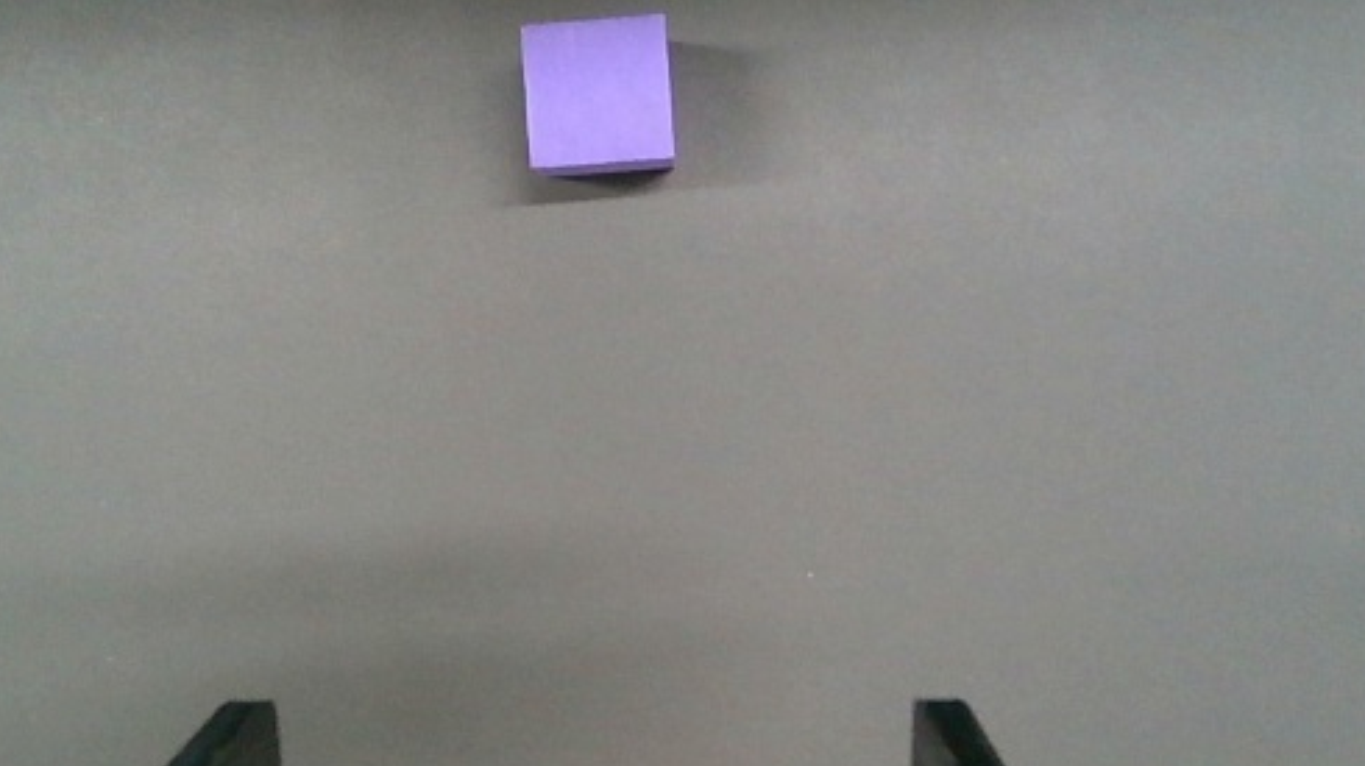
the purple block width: 2.3 inches.
